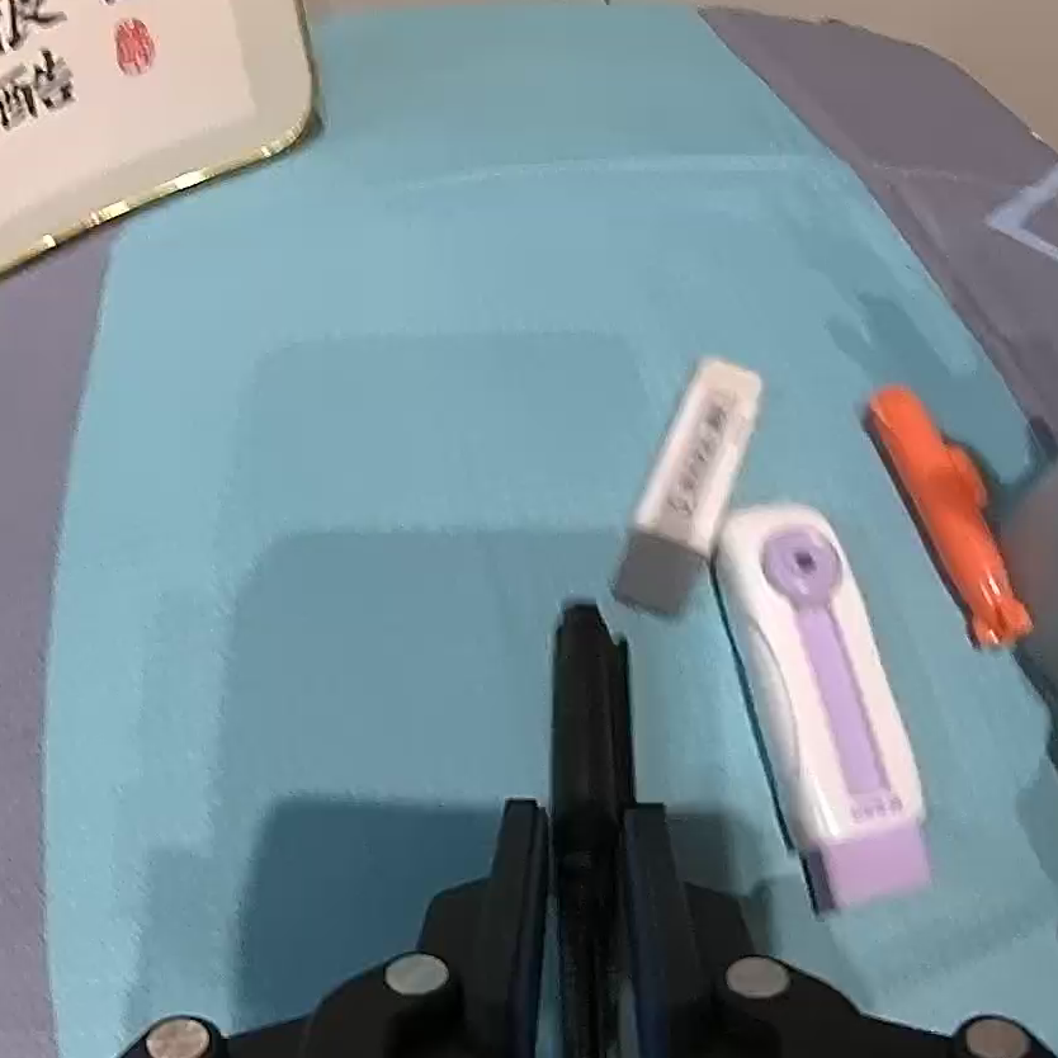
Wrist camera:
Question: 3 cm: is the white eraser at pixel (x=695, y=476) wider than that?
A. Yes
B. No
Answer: B.

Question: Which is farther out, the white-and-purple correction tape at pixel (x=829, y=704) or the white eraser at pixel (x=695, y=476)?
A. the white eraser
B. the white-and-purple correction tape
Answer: A.

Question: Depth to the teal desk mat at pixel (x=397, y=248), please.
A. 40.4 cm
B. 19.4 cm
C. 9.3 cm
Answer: B.

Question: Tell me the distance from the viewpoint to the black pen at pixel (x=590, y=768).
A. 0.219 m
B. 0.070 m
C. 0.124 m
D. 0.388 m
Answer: C.

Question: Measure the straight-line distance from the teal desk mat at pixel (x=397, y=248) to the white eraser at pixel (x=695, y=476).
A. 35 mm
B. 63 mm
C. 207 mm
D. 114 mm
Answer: D.

